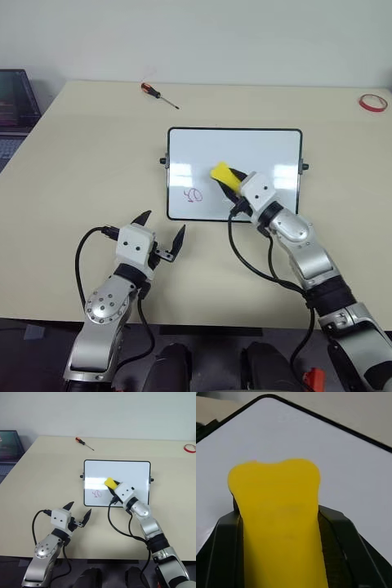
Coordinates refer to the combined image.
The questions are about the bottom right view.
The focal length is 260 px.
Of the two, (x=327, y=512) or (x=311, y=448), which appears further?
(x=311, y=448)

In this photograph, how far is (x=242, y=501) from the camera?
0.094 meters

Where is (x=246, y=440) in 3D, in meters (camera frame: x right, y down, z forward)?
(-0.036, -0.038, 0.194)

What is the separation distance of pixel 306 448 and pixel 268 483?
0.312 ft

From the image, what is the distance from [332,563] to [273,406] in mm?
170

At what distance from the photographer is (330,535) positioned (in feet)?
0.272

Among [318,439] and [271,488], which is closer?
[271,488]

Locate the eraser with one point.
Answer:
[282, 527]

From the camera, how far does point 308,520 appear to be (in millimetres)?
92

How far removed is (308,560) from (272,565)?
0.012 meters

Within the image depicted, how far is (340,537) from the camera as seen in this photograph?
78 mm

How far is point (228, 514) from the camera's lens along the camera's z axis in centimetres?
9.3

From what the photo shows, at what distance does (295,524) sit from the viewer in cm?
9.1

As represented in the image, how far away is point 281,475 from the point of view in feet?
0.332

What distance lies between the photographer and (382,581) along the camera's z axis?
6.7cm

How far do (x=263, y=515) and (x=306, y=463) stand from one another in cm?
2.9

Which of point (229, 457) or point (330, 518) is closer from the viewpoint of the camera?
point (330, 518)

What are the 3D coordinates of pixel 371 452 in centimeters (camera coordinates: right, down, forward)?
(5.1, -2.5, 18.3)
